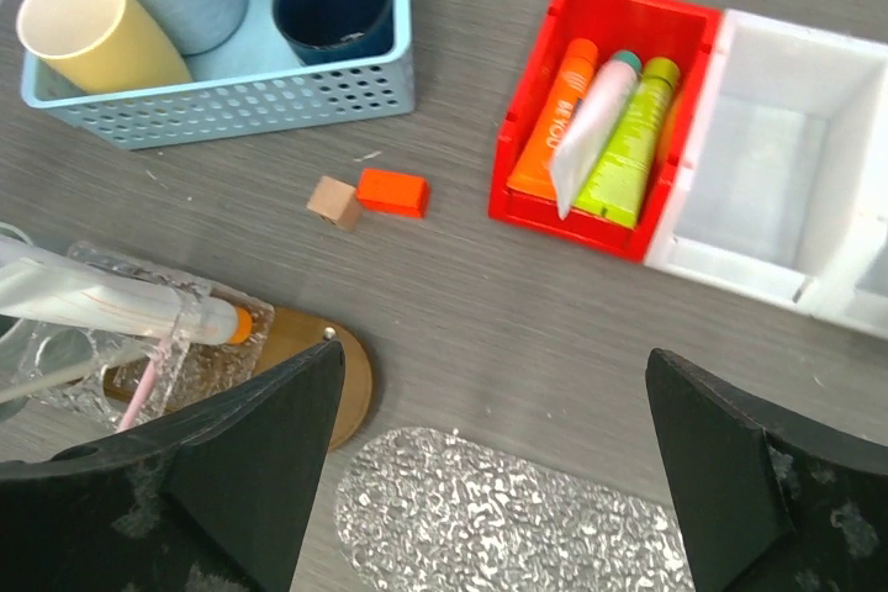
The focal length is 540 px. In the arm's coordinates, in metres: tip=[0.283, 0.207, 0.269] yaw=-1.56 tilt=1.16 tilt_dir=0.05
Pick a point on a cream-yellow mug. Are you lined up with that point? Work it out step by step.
Cream-yellow mug: pixel (100, 42)
Going straight down, the gripper lands at: (532, 412)
Error right in the picture ≈ -0.295 m
Error up in the picture ≈ 0.249 m
Picture right, in the arm's axes = (cos(yaw), sin(yaw)) = (cos(-1.56), sin(-1.56)) = (0.011, -1.000)
Picture up, in the arm's axes = (-sin(yaw), cos(yaw)) = (1.000, 0.011)
Move = error right * picture right + error up * picture up = -0.295 * (0.011, -1.000) + 0.249 * (1.000, 0.011) = (0.246, 0.298) m
Target = tip + move = (0.283, 0.207) + (0.246, 0.298) = (0.529, 0.505) m
Distance to move = sqrt(0.246^2 + 0.298^2) = 0.386 m
Lined up (within 0.02 m)? 0.386 >= 0.02, so no
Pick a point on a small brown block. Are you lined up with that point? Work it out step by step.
Small brown block: pixel (333, 204)
Going straight down, the gripper lands at: (532, 412)
Error right in the picture ≈ -0.150 m
Error up in the picture ≈ 0.158 m
Picture right, in the arm's axes = (cos(yaw), sin(yaw)) = (cos(-1.56), sin(-1.56)) = (0.011, -1.000)
Picture up, in the arm's axes = (-sin(yaw), cos(yaw)) = (1.000, 0.011)
Move = error right * picture right + error up * picture up = -0.150 * (0.011, -1.000) + 0.158 * (1.000, 0.011) = (0.156, 0.152) m
Target = tip + move = (0.283, 0.207) + (0.156, 0.152) = (0.439, 0.359) m
Distance to move = sqrt(0.156^2 + 0.152^2) = 0.218 m
Lined up (within 0.02 m)? 0.218 >= 0.02, so no
